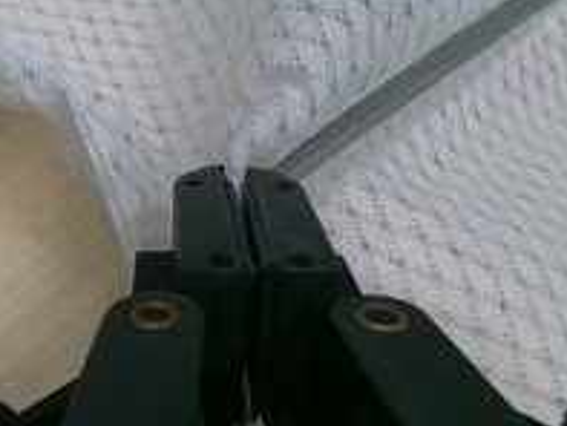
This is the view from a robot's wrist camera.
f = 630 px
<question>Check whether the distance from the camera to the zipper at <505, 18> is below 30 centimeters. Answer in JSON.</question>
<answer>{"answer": true}</answer>
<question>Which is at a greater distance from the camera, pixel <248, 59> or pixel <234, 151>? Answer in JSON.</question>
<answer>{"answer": "pixel <248, 59>"}</answer>
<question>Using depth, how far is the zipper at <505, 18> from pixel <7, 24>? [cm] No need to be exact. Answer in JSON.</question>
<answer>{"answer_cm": 14}</answer>
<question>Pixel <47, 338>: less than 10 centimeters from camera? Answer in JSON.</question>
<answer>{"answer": false}</answer>
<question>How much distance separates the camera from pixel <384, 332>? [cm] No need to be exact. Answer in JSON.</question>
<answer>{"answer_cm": 7}</answer>
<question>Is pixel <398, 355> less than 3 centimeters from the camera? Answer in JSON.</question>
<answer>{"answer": false}</answer>
